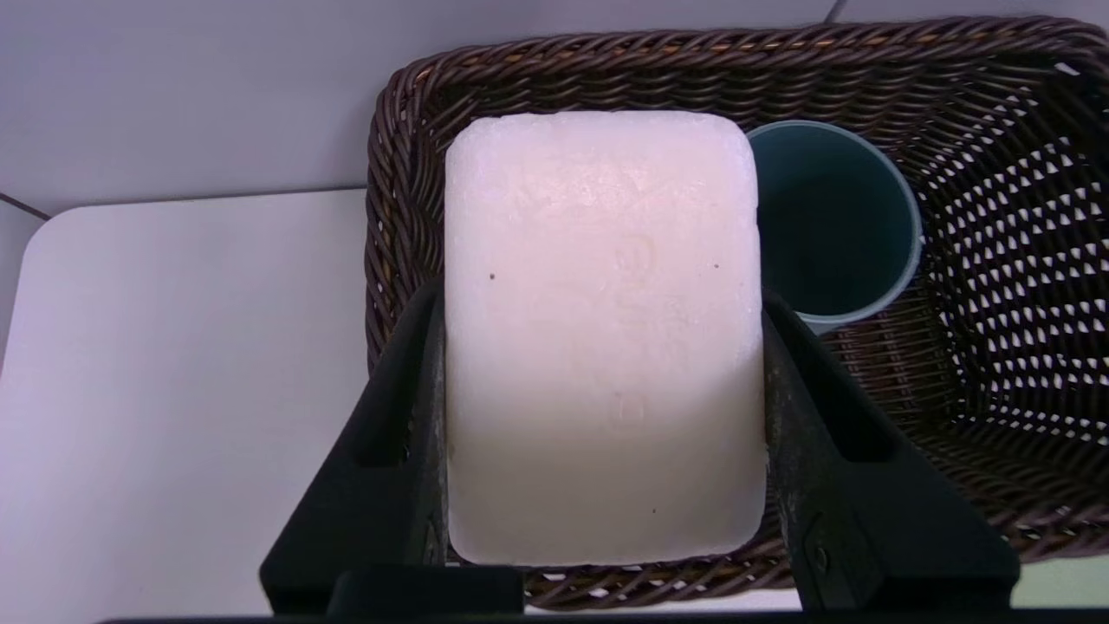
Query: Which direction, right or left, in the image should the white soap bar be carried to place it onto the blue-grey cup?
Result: right
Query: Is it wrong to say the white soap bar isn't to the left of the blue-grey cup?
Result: yes
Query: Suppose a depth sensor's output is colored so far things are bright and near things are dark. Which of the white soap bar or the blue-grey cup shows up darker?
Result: the white soap bar
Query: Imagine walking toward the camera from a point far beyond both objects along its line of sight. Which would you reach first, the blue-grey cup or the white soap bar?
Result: the blue-grey cup
